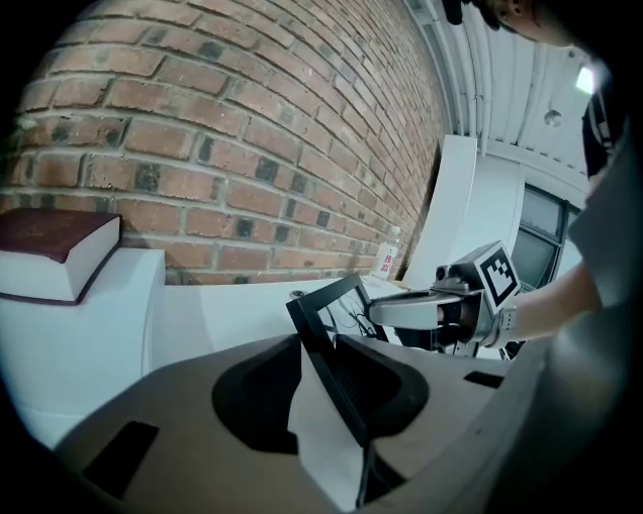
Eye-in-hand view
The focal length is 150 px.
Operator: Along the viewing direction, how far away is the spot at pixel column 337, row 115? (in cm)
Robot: ~29.4 cm
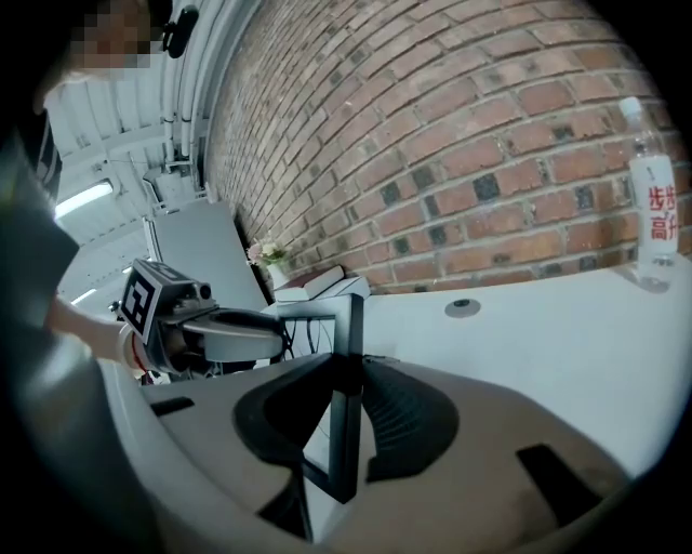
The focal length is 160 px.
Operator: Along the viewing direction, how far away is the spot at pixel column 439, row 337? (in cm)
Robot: ~20.3 cm
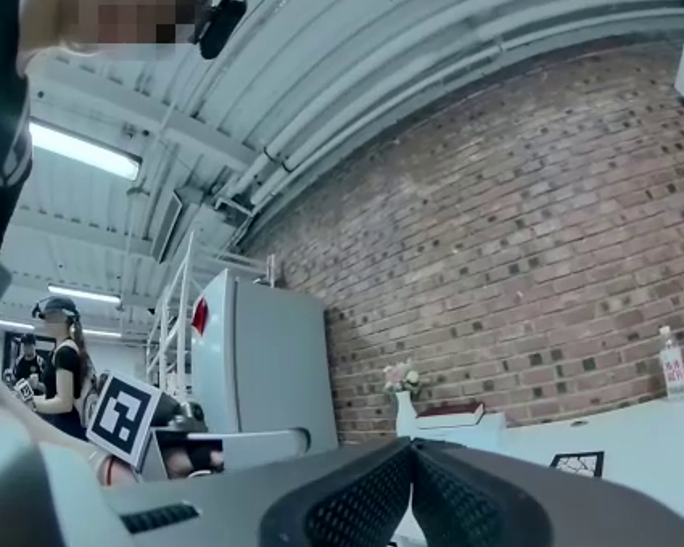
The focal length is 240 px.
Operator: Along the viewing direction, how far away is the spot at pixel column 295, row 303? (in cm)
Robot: ~125.0 cm
